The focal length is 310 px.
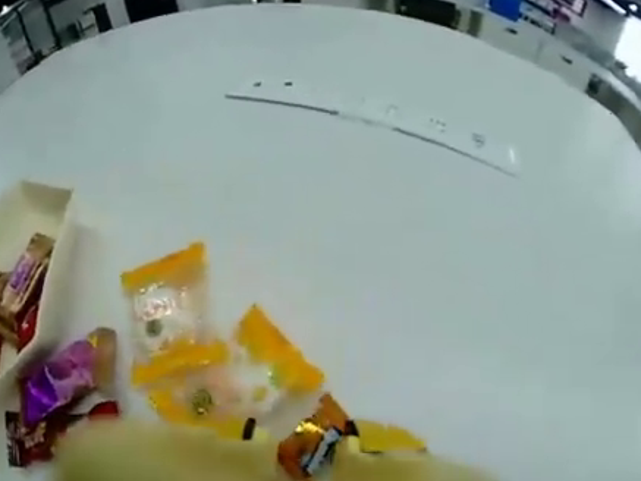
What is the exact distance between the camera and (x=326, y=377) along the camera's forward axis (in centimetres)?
13.5

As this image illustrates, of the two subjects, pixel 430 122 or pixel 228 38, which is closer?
pixel 430 122

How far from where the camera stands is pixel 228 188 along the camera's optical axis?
208mm

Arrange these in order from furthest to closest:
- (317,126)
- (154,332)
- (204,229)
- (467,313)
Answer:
(317,126) > (204,229) > (467,313) > (154,332)

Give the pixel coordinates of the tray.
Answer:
(57, 226)

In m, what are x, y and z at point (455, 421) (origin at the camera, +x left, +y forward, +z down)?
(-0.068, 0.122, 0.086)

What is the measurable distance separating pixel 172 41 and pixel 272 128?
0.470 metres

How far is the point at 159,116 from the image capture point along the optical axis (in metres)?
0.279

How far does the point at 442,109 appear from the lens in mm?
293

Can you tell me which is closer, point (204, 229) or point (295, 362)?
point (295, 362)

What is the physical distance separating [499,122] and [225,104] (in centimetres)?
29.8

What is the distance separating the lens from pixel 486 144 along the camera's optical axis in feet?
0.853

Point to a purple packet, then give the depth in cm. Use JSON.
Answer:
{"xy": [55, 380], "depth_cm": 10.2}

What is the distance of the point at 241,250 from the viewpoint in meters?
0.177

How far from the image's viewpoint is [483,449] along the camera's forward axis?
112 mm

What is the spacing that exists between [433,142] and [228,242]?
19.3cm

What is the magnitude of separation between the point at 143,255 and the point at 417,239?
0.568ft

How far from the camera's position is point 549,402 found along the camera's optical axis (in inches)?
4.86

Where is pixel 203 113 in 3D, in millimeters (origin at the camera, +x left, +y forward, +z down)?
(113, 274, -130)
